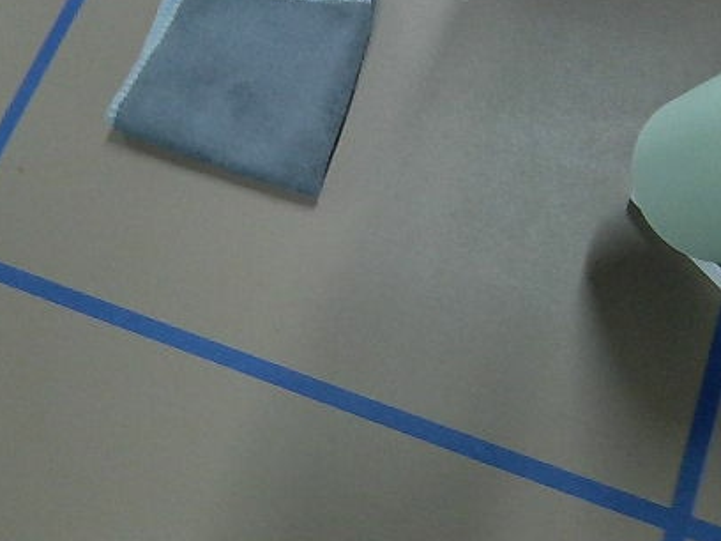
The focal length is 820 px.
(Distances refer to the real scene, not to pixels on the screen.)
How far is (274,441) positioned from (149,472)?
64 millimetres

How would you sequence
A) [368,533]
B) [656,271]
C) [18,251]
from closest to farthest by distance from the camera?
[368,533] < [656,271] < [18,251]

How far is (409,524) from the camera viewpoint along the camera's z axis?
38.8cm

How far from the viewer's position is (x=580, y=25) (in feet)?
1.49

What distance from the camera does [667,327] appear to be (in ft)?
1.33

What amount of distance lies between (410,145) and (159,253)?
0.15 metres

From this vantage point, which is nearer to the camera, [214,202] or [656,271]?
[656,271]

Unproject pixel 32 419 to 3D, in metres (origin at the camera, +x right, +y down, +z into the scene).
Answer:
(-0.166, 0.076, 0.414)

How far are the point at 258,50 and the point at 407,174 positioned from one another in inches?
4.28

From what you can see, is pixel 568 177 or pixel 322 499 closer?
pixel 322 499

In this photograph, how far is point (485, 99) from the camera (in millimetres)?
446

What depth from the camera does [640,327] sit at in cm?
40.6

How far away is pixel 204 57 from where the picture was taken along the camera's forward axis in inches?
17.77

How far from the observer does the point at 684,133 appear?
0.33m

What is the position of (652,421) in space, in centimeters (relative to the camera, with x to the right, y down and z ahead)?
(14.0, 7.2, 39.3)

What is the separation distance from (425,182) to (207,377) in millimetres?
152

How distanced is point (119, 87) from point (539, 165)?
24.0cm

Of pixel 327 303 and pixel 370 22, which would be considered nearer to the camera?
pixel 327 303

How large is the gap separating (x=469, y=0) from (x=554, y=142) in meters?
0.10

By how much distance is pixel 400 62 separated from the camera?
45.5 cm

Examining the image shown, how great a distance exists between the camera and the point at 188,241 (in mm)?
435

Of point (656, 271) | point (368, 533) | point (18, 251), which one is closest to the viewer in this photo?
point (368, 533)

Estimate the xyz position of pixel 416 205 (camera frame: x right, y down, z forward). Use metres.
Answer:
(0.029, -0.034, 0.432)
